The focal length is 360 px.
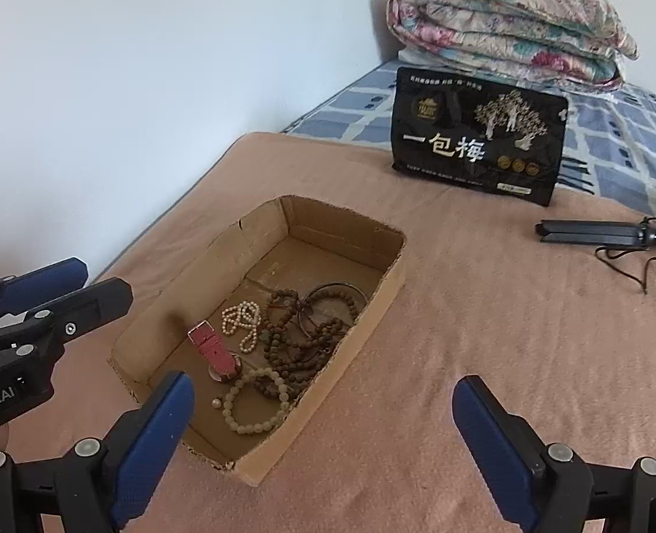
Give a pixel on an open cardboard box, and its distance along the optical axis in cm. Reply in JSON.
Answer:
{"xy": [376, 301], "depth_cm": 29.5}

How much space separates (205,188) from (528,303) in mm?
484

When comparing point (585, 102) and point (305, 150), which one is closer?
point (305, 150)

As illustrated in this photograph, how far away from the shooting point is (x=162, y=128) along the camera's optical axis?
18.93 inches

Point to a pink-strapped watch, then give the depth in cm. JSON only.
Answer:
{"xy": [214, 345], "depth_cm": 27.2}

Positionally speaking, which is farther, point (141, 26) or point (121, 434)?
point (141, 26)

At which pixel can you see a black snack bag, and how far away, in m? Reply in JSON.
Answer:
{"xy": [479, 145], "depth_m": 0.428}

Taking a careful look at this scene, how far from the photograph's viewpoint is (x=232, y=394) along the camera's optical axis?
29.2 centimetres

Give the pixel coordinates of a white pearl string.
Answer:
(244, 321)

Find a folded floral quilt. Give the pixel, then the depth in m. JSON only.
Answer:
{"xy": [509, 27], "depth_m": 0.748}

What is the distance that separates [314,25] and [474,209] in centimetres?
58.8

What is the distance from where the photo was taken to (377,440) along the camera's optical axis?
0.851ft

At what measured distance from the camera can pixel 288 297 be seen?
0.367m

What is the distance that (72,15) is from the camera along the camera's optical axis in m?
0.283

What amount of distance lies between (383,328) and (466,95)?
0.314 metres

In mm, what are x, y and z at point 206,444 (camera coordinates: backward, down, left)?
(-257, 145, 98)

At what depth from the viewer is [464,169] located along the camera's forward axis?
1.466ft

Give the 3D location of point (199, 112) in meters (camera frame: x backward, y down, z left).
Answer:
(-0.532, -0.254, 0.209)

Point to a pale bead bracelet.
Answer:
(255,401)

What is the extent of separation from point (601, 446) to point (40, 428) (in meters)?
0.564

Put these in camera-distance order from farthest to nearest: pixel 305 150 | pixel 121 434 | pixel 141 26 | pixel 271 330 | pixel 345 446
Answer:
pixel 305 150 > pixel 141 26 > pixel 271 330 > pixel 345 446 > pixel 121 434

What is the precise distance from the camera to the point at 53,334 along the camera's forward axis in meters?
0.105

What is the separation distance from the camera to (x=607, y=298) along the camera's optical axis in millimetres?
311
